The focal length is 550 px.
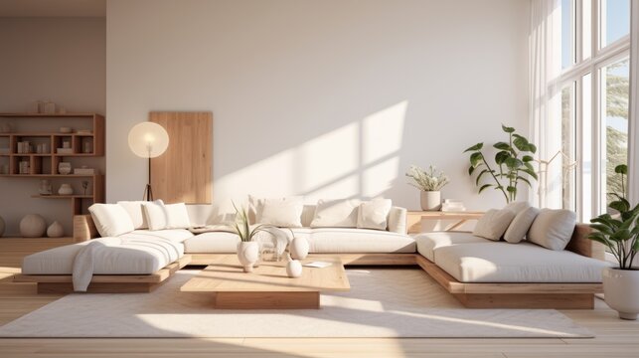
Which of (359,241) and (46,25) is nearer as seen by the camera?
(359,241)

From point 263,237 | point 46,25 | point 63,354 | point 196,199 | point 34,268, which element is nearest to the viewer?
point 63,354

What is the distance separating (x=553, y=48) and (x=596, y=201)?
2.07m

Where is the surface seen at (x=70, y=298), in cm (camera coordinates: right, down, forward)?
(-200, 96, 441)

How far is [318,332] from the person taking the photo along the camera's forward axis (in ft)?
11.3

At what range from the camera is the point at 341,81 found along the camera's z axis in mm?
7488

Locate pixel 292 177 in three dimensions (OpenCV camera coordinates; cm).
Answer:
(-36, -2, 743)

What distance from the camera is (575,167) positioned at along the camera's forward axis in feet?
21.3

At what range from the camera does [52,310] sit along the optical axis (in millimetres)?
3992

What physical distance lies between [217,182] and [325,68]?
7.00 feet

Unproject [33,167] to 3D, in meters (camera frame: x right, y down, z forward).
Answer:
(-4.63, -0.19, 8.92)

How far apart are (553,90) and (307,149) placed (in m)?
3.19

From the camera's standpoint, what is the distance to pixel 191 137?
7402 millimetres

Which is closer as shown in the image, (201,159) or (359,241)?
(359,241)

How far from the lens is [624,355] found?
117 inches

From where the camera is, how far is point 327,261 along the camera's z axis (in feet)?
16.3

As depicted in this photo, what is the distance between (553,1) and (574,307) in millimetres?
4241

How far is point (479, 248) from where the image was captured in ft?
15.0

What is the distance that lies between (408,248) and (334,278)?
2.13 metres

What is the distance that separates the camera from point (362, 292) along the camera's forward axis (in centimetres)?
472

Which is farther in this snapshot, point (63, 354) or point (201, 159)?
point (201, 159)

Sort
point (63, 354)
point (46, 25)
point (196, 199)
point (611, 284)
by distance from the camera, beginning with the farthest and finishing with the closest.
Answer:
1. point (46, 25)
2. point (196, 199)
3. point (611, 284)
4. point (63, 354)

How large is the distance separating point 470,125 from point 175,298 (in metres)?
4.75
